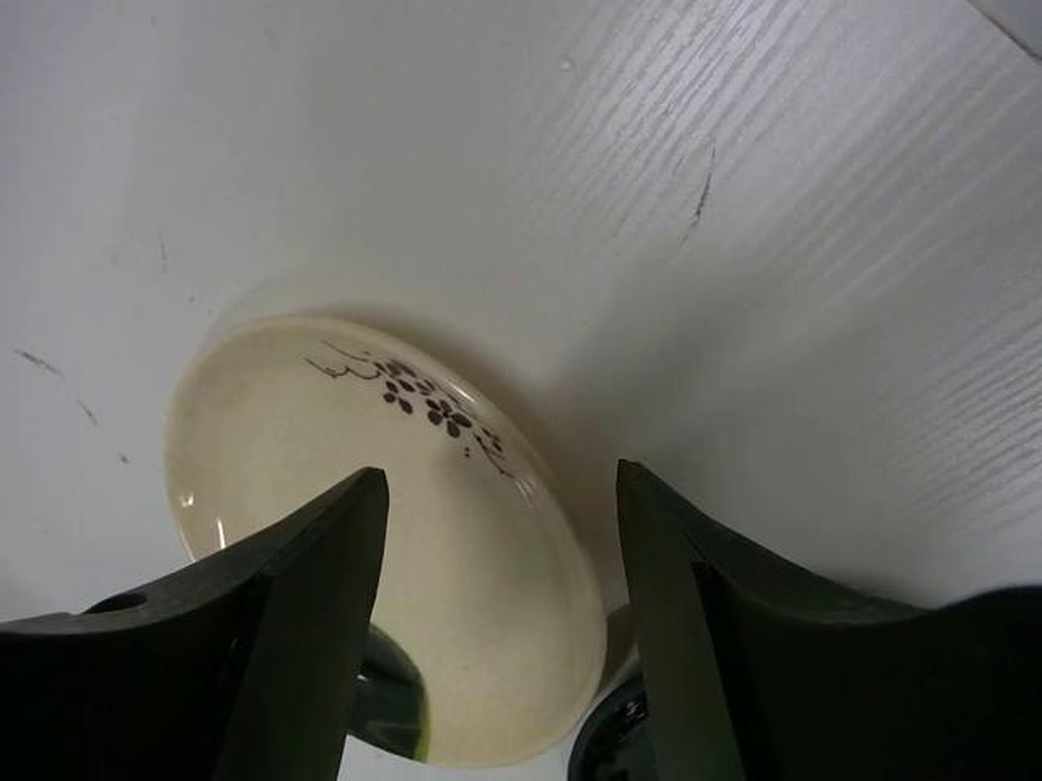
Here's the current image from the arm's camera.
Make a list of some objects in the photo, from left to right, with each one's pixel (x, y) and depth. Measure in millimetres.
1. dark green object: [388, 713]; 218 mm
2. cream oval plate: [487, 586]; 190 mm

